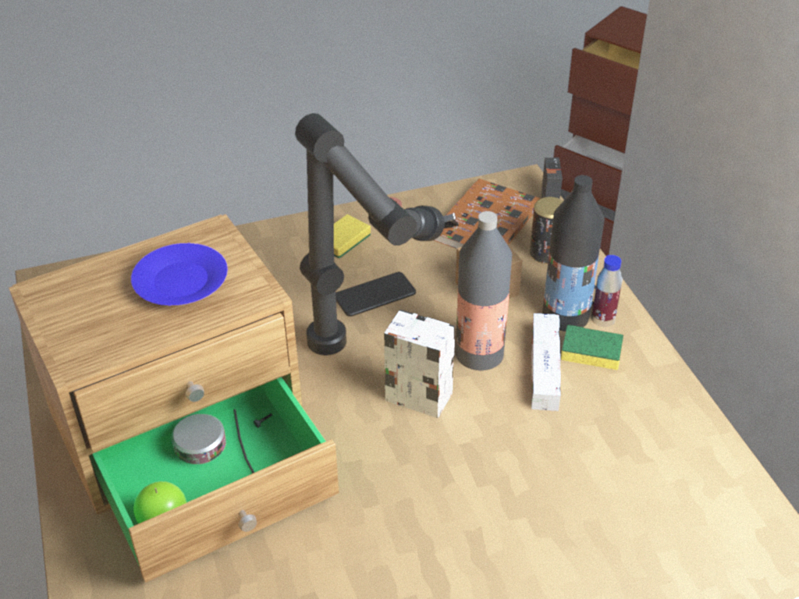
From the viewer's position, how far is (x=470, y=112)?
4247 millimetres

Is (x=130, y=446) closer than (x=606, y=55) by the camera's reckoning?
Yes

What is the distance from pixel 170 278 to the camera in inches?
65.22

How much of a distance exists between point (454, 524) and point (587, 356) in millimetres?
425

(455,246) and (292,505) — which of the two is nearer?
(292,505)

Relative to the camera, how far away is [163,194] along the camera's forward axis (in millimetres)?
3857

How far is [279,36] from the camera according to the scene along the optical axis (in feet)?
15.49

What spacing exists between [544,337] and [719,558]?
0.49 metres

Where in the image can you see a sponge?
(592, 347)

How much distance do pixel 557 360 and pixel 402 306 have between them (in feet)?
1.09

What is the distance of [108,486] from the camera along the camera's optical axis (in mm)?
1582

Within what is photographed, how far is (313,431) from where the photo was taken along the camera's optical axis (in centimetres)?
165.8

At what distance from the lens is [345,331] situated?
1.94 meters

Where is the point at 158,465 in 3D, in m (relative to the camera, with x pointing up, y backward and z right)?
(-0.268, -1.732, -0.389)

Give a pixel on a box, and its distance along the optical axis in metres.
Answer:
(545, 363), 1.864 metres

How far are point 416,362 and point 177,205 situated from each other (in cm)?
225.0

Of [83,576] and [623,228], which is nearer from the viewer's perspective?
[83,576]

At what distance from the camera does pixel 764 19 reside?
1.85m

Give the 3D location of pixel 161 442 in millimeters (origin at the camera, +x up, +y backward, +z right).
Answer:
(-236, -1768, -393)
